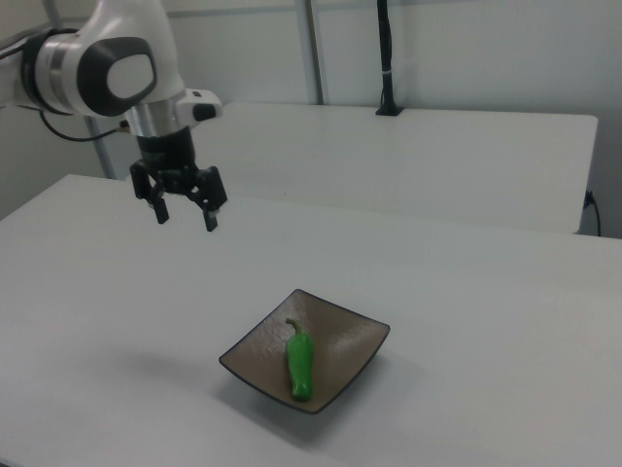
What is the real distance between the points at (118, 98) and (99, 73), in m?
0.04
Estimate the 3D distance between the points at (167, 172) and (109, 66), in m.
0.22
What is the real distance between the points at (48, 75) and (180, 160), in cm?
20.7
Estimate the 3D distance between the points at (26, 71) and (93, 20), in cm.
10.0
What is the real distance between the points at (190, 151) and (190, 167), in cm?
2.4
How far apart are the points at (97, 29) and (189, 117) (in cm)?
16.5
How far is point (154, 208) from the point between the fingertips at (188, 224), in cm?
5.8
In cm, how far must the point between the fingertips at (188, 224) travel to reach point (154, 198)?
6.5
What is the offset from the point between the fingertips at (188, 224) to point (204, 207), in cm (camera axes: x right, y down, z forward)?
3.6, -2.4, -5.4
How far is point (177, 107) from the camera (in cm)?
79.2
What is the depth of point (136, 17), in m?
0.72
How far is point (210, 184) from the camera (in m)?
0.84
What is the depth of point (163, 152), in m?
0.82
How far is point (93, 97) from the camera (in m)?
0.68
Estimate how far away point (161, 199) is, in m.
0.93
